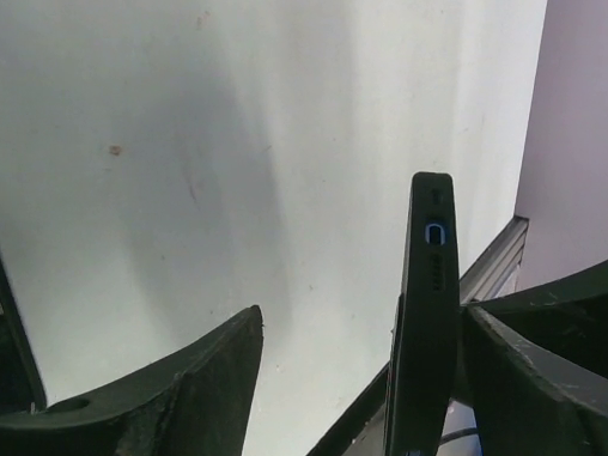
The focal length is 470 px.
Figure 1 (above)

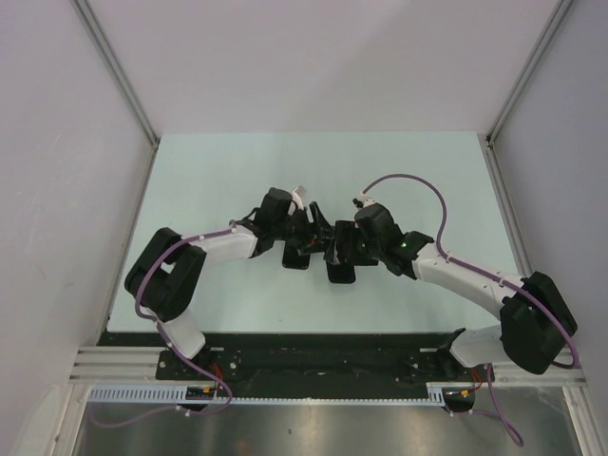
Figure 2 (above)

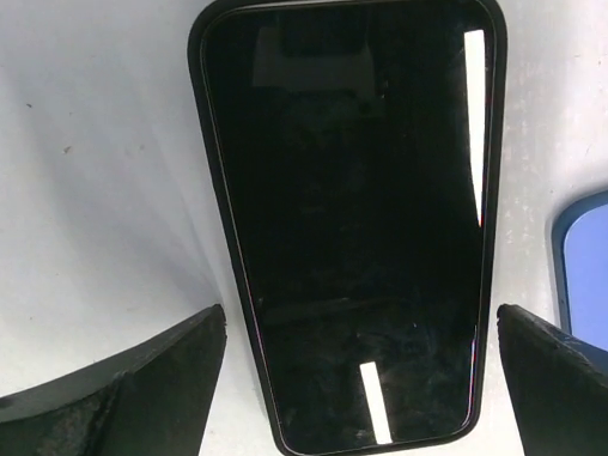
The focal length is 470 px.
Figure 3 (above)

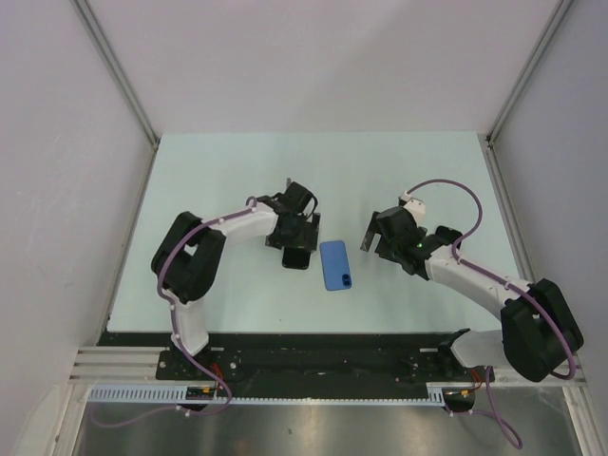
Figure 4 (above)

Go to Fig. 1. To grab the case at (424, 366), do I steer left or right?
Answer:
right
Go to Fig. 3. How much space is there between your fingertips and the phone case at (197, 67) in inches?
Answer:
3.3 inches
